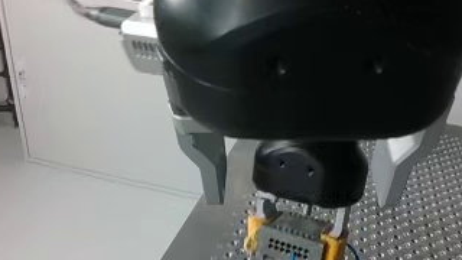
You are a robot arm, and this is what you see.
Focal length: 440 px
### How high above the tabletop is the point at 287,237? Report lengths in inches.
4.4

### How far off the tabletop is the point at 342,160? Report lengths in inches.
7.4

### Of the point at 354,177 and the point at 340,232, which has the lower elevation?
point at 340,232

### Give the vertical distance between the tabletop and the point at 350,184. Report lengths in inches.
6.7

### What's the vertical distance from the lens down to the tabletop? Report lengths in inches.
12.4

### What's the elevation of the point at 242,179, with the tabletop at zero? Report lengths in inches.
0.0

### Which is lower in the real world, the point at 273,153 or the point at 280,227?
point at 280,227

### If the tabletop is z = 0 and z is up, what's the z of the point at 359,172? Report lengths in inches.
7.0

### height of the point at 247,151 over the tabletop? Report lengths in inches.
0.0

